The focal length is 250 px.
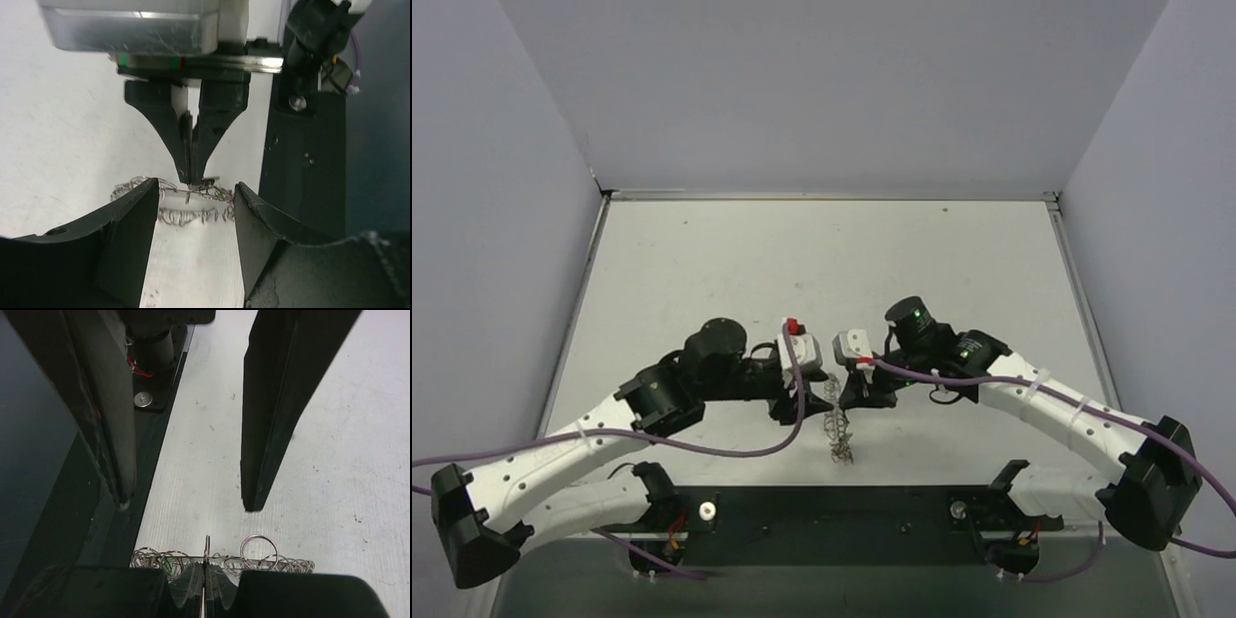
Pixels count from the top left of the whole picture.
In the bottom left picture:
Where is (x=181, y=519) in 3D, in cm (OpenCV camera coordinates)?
(-2.8, 7.0, 31.4)

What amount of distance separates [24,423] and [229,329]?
0.346 meters

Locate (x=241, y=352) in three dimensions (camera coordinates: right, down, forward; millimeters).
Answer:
(61, -179, 407)

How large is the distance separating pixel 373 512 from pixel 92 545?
0.341 m

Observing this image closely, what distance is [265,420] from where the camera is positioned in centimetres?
8.2

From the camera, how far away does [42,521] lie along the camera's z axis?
1.071 feet

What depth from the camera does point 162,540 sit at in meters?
0.303

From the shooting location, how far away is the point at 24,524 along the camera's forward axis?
1.092 ft

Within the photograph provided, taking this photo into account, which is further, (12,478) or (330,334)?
(12,478)

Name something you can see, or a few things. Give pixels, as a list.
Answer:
- keyring (282,564)

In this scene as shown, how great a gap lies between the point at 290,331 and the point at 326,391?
346mm

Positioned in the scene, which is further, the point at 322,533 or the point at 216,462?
the point at 216,462

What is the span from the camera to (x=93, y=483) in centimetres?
34.1

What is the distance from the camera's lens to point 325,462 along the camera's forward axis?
32.2 centimetres

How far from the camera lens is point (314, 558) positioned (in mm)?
279

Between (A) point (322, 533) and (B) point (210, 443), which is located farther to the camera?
(B) point (210, 443)

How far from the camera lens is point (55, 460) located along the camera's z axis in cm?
33.1

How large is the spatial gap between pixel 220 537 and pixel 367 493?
186mm
